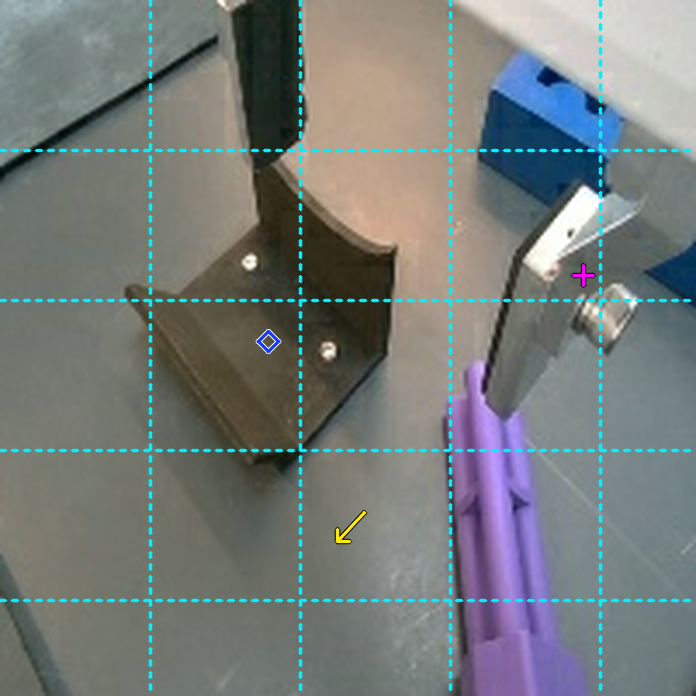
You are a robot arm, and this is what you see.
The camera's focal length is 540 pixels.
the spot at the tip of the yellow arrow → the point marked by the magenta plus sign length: 21.3 cm
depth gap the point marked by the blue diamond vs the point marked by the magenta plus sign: 23.4 cm
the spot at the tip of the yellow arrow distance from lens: 29.2 cm
